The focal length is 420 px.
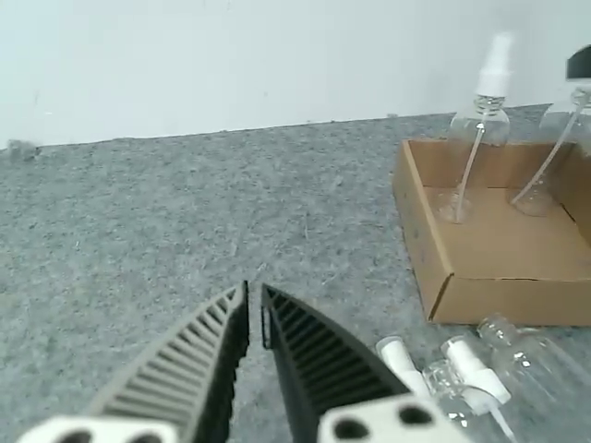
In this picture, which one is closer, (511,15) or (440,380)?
(440,380)

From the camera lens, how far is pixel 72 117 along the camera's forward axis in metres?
0.487

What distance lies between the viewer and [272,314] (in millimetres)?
116

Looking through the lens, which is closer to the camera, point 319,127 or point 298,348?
point 298,348

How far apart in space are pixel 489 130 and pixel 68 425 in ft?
1.137

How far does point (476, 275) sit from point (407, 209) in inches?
3.01

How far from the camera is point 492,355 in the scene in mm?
273

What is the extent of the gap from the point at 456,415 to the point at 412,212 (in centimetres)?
15.5

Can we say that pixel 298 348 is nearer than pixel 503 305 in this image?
Yes

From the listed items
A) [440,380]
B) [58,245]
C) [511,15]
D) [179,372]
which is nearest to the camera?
[179,372]

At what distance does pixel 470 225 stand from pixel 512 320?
0.392 ft

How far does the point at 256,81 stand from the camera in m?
0.497

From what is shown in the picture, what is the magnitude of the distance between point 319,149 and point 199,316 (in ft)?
1.264

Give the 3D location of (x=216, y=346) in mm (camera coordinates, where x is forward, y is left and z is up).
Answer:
(97, 18, -28)

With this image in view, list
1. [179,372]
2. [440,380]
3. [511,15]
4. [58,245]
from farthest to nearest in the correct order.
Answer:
[511,15] → [58,245] → [440,380] → [179,372]

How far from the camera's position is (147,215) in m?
0.383

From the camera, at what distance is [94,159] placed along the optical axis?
45.0 centimetres

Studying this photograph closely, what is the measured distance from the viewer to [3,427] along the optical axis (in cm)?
23.8

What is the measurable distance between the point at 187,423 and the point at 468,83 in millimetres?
573

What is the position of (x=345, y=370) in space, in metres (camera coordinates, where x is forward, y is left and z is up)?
(0.090, -0.011, -0.032)

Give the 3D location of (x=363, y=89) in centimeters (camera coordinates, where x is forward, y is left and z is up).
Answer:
(52.6, -8.7, 17.2)

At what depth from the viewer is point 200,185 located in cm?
42.0

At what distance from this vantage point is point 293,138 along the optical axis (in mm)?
491
